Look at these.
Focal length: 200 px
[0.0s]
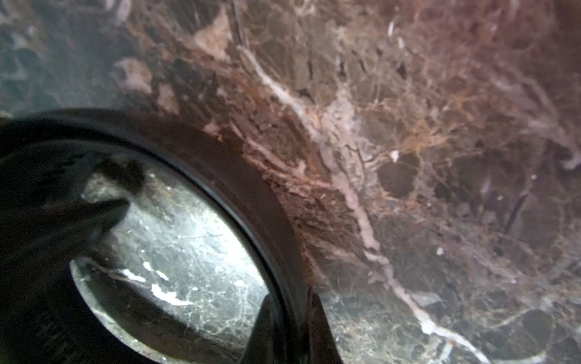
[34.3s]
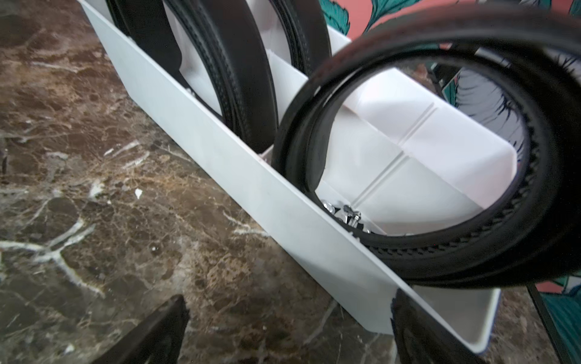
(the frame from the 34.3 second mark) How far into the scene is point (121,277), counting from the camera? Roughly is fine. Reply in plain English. Point (121,277) sits about 14 centimeters away.
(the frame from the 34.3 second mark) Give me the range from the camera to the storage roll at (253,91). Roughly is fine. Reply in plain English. It's about 13 centimeters away.
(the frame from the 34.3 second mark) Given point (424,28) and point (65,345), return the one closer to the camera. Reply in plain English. It looks like point (424,28) is nearer.
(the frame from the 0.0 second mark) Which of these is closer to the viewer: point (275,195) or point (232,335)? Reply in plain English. Point (275,195) is the nearer one.
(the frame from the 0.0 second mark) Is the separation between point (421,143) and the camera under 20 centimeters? Yes
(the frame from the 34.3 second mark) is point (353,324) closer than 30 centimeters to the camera Yes
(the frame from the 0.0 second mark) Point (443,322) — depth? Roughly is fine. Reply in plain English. About 10 centimeters from the camera.
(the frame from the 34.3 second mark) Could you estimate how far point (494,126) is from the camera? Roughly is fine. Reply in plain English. The depth is 32 centimeters.
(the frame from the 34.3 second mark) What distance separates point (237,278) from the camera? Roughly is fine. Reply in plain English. I'd estimate 15 centimeters.
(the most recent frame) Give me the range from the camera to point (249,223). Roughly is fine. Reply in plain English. The camera is 17 centimeters from point (249,223).
